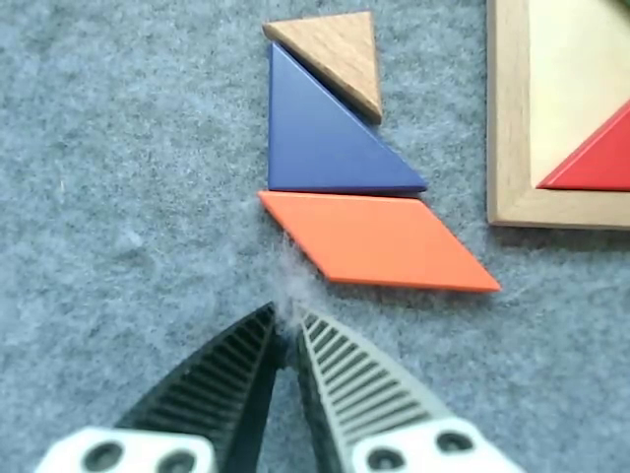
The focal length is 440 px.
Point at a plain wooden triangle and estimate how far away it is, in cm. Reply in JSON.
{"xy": [335, 50], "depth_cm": 13.3}
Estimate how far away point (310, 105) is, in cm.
13.2
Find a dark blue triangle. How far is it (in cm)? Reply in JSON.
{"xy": [320, 138], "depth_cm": 13.1}
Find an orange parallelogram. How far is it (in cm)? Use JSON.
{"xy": [379, 241], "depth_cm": 12.5}
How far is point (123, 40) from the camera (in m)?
0.147
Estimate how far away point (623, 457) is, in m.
0.123
